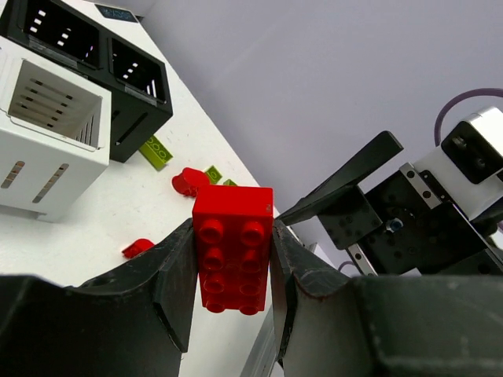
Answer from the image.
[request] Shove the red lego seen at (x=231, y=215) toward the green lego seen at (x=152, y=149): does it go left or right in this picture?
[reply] left
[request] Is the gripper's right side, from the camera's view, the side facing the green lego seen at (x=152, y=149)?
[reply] no
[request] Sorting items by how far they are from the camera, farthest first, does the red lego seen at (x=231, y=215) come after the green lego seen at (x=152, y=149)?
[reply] yes
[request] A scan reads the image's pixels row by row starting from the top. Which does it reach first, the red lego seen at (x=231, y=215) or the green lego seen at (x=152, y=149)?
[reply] the green lego
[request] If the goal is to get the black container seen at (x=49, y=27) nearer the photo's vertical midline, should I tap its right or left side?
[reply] left
